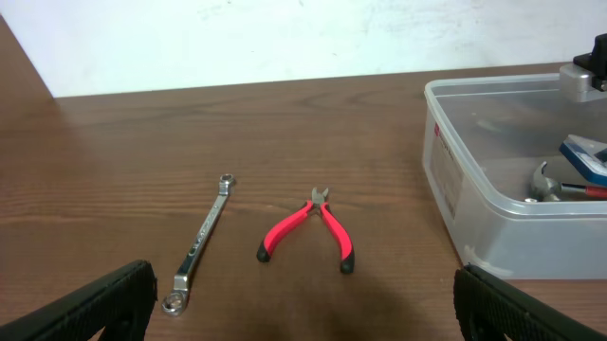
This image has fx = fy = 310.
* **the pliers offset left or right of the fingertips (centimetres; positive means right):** +1.2
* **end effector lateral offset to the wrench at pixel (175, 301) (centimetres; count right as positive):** -10.8
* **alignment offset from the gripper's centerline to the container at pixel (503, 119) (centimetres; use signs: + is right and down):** (+21.5, +2.4)
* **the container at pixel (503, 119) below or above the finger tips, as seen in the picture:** above
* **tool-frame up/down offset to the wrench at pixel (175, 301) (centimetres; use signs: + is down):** +13.9
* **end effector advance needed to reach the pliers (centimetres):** 20.5
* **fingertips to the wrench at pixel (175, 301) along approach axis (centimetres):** 11.1
